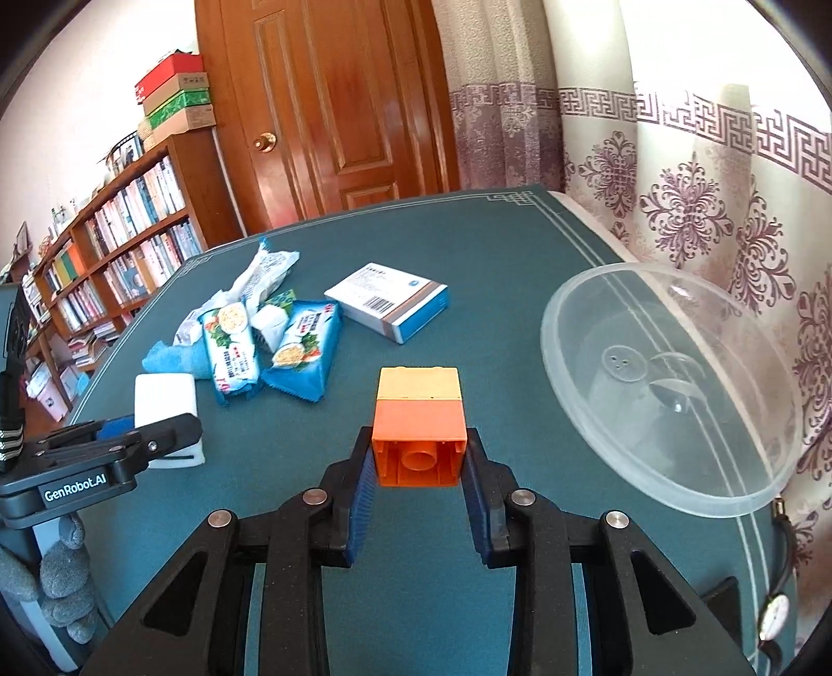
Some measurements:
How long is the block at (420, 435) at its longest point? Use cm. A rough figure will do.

4 centimetres

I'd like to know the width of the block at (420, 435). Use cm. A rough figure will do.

3 centimetres

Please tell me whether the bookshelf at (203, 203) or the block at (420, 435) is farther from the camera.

The bookshelf

